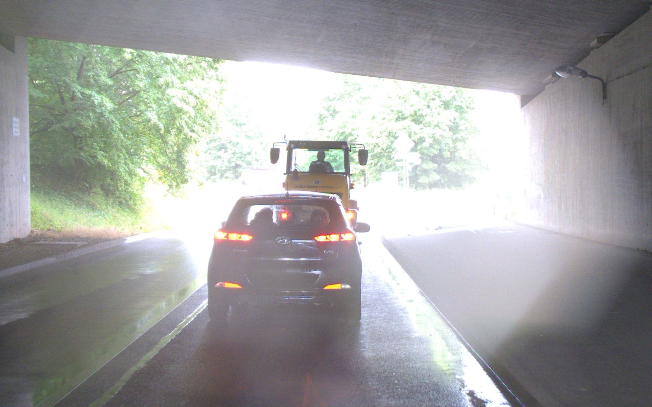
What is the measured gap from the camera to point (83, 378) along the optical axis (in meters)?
9.39

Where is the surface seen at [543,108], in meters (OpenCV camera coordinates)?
(6.76, -2.77, 35.79)

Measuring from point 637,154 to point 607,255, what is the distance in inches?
123

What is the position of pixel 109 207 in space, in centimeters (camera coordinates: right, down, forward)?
(-718, 28, 3899)

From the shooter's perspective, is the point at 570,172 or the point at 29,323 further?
the point at 570,172

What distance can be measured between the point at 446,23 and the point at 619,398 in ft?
62.4

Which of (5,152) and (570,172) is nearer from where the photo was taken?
(5,152)

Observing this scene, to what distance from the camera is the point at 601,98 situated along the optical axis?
27.7 m

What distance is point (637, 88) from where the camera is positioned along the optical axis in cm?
2455

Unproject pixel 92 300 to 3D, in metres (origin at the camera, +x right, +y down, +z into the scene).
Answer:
(-3.07, 1.34, 15.45)

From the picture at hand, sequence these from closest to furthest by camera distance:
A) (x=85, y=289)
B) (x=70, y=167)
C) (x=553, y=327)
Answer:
(x=553, y=327) → (x=85, y=289) → (x=70, y=167)

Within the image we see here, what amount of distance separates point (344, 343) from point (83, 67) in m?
24.1

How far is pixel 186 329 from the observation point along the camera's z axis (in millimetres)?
12210

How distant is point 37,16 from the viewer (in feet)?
86.0

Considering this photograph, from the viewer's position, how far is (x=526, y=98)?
38754 millimetres

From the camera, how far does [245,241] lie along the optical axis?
484 inches

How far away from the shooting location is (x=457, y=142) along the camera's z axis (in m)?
72.0

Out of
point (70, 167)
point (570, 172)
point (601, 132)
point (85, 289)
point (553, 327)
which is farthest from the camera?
point (70, 167)

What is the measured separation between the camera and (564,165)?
32.5 m

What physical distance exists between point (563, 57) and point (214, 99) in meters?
11.8

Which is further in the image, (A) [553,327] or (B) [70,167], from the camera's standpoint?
(B) [70,167]

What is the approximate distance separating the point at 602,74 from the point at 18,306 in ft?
56.6

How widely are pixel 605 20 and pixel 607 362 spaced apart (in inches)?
684
